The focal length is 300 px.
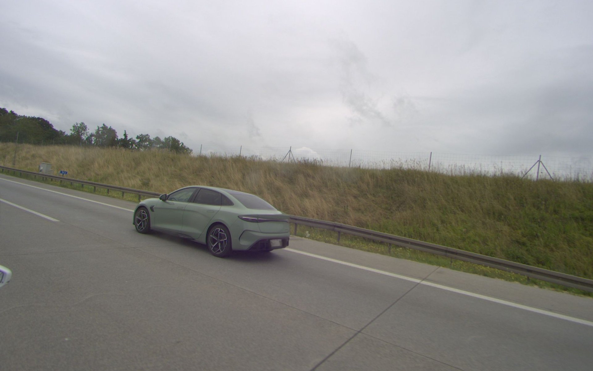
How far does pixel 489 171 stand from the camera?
16189mm

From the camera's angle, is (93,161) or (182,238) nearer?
(182,238)

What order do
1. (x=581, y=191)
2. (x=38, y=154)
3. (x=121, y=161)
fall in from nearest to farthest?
(x=581, y=191) < (x=121, y=161) < (x=38, y=154)

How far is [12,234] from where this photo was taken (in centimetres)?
607

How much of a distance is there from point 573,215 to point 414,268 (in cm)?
905

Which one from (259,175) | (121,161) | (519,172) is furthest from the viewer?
(121,161)

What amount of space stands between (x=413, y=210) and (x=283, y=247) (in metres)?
11.1

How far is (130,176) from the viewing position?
28558 millimetres

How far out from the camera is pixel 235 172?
23.8 meters

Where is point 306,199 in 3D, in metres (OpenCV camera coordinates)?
(0.50, 0.36, 18.65)

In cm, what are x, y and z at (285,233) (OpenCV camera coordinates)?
(-23, 73, 579)

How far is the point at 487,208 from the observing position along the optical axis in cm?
1407

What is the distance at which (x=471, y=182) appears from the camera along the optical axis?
15959mm

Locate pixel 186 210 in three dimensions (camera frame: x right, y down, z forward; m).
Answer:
(-2.67, 0.38, 7.27)

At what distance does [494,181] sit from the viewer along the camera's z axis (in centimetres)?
1552

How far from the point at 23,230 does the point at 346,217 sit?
1260cm

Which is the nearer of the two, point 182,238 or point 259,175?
point 182,238

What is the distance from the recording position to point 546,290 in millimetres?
7843

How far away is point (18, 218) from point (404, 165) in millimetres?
17218

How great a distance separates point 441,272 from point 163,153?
99.3 feet

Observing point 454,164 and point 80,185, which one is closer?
point 454,164

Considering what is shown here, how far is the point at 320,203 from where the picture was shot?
16768mm

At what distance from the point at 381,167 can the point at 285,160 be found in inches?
307
